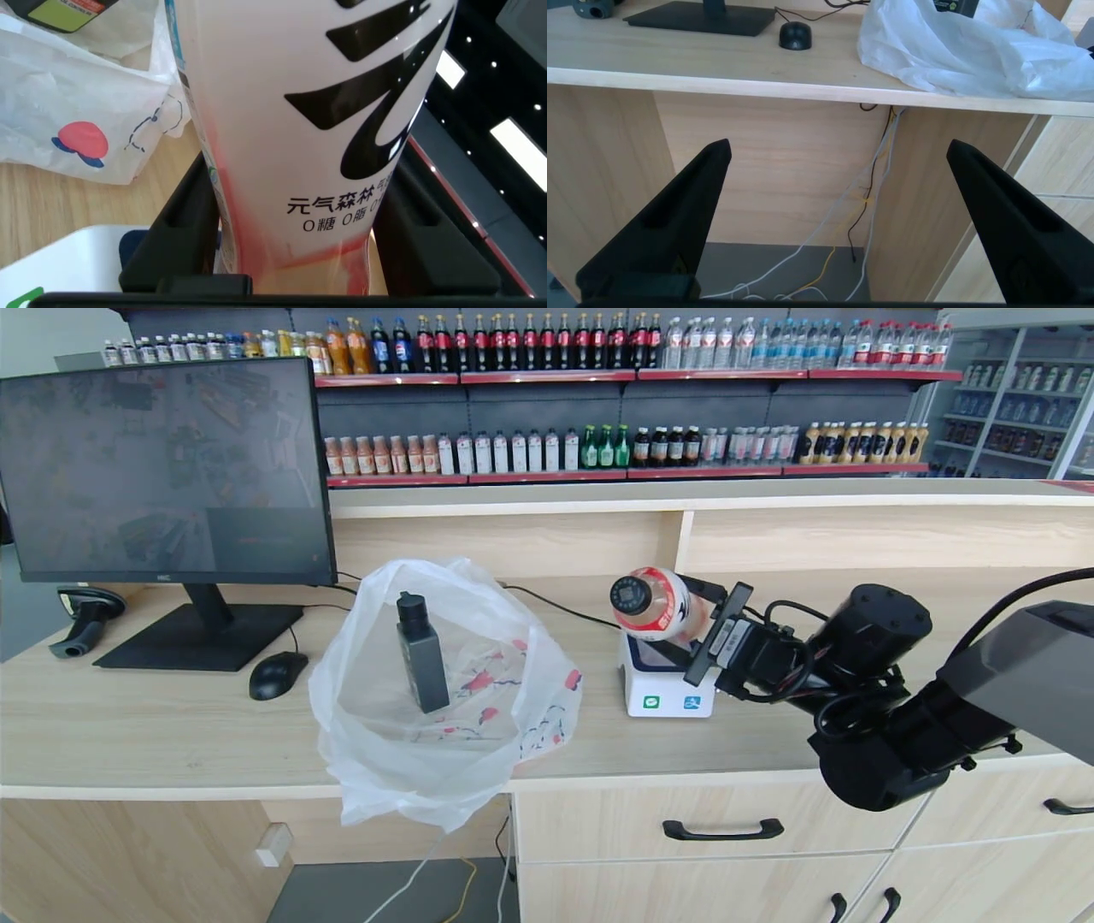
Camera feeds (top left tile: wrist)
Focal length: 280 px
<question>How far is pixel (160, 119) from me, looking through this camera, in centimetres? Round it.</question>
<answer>21 centimetres.</answer>
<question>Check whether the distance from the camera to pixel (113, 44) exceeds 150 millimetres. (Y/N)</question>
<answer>Y.</answer>
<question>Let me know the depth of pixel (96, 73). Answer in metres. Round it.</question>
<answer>0.17 metres.</answer>
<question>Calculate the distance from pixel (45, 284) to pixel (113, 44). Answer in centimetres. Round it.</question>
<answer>29 centimetres.</answer>
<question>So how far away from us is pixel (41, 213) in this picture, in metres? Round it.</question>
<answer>0.21 metres.</answer>
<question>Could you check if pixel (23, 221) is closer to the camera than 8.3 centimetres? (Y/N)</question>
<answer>N.</answer>
